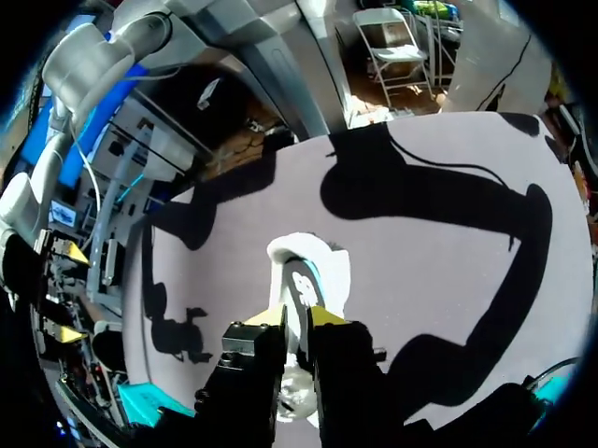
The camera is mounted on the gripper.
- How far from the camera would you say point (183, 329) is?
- 377 millimeters
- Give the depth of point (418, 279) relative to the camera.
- 236 millimeters
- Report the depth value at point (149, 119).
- 1168 millimeters
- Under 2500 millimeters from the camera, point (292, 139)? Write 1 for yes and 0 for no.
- 1
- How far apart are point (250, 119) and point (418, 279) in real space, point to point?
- 2064 millimeters
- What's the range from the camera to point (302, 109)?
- 589 millimeters
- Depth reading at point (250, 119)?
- 1787 millimeters
